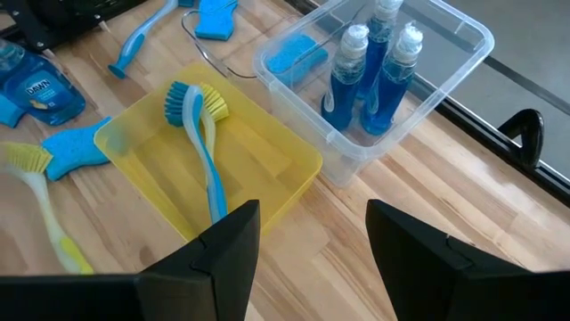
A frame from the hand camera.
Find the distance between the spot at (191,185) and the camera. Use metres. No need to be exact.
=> It's 0.41m away.
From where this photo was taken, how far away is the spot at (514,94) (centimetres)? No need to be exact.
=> I'd estimate 156cm.
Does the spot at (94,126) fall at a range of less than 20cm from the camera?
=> No.
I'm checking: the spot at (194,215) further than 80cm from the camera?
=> No.
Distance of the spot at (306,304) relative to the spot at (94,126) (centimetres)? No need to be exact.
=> The distance is about 40cm.
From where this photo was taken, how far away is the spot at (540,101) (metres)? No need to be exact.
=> It's about 1.54m away.
